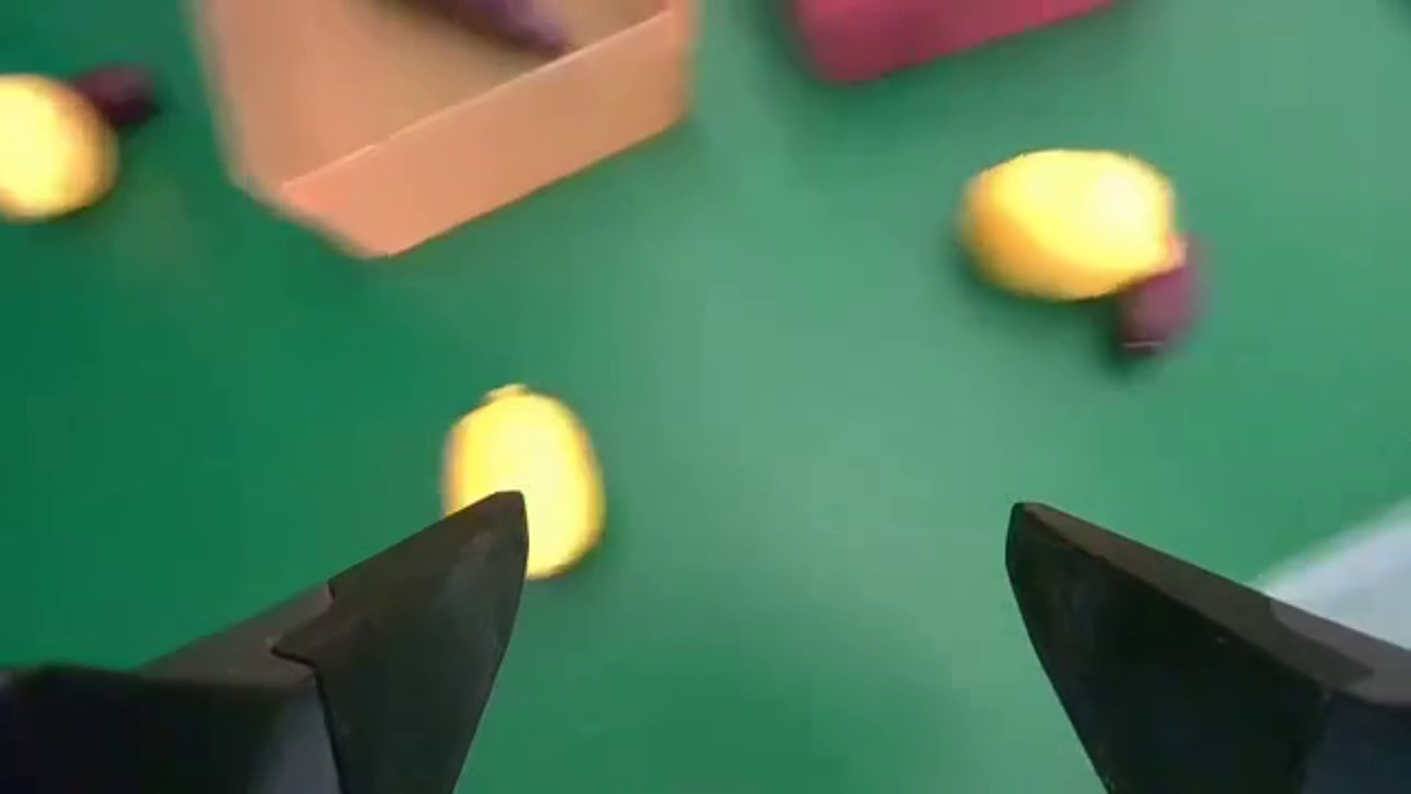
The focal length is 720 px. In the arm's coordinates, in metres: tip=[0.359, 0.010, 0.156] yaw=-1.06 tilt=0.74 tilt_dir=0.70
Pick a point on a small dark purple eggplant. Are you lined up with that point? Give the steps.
Small dark purple eggplant: pixel (1158, 305)
Going straight down, the gripper lands at: (816, 609)
Error right in the image ~ 0.128 m
Error up in the image ~ 0.101 m
Image right, in the arm's axes = (cos(yaw), sin(yaw)) = (cos(-1.06), sin(-1.06)) = (0.489, -0.872)
Image up, in the arm's axes = (-sin(yaw), cos(yaw)) = (0.872, 0.489)
Move = error right * image right + error up * image up = 0.128 * (0.489, -0.872) + 0.101 * (0.872, 0.489) = (0.151, -0.062) m
Target = tip + move = (0.359, 0.010) + (0.151, -0.062) = (0.510, -0.052) m
Distance to move = sqrt(0.151**2 + (-0.062)**2) = 0.163 m
Lined up (within 0.02 m)? 0.163 >= 0.02, so no
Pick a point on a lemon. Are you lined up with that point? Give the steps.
Lemon: pixel (1070, 208)
Going straight down, the gripper lands at: (816, 609)
Error right in the image ~ 0.097 m
Error up in the image ~ 0.130 m
Image right, in the arm's axes = (cos(yaw), sin(yaw)) = (cos(-1.06), sin(-1.06)) = (0.489, -0.872)
Image up, in the arm's axes = (-sin(yaw), cos(yaw)) = (0.872, 0.489)
Move = error right * image right + error up * image up = 0.097 * (0.489, -0.872) + 0.130 * (0.872, 0.489) = (0.161, -0.021) m
Target = tip + move = (0.359, 0.010) + (0.161, -0.021) = (0.520, -0.011) m
Distance to move = sqrt(0.161**2 + (-0.021)**2) = 0.162 m
Lined up (within 0.02 m)? 0.162 >= 0.02, so no
